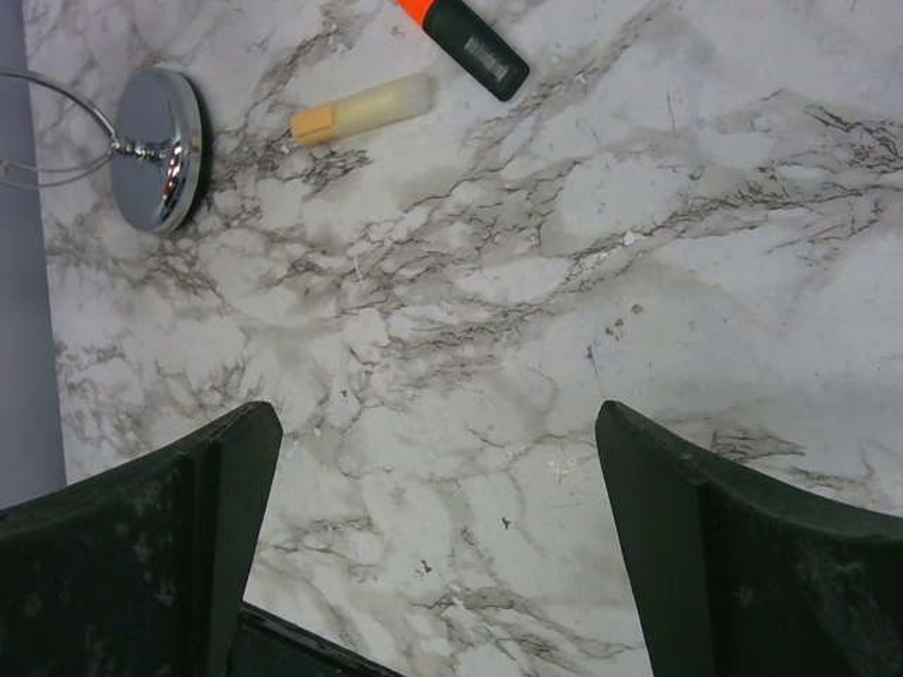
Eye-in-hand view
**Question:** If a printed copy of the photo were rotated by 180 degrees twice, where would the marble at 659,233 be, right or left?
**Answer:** right

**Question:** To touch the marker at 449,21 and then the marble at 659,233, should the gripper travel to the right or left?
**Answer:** right

